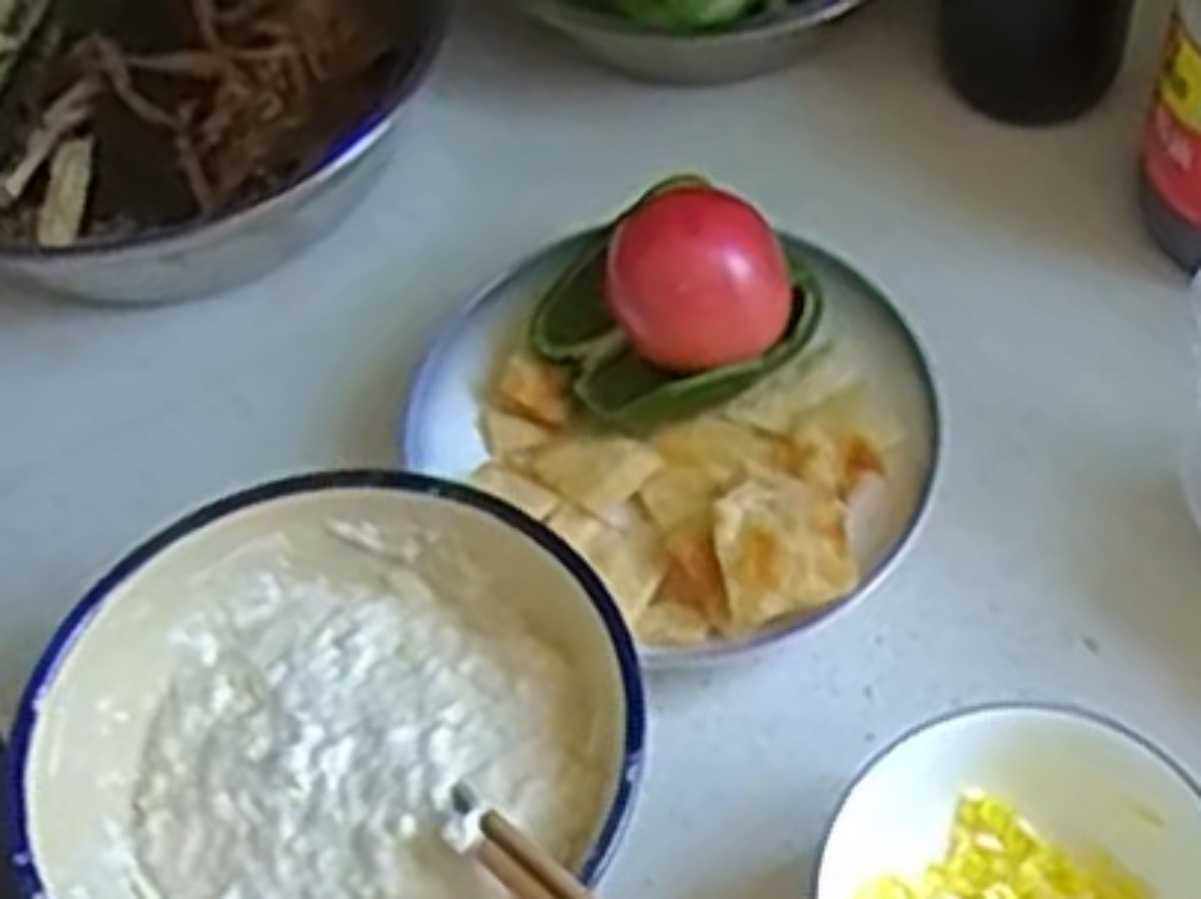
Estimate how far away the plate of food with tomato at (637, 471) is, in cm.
60.1
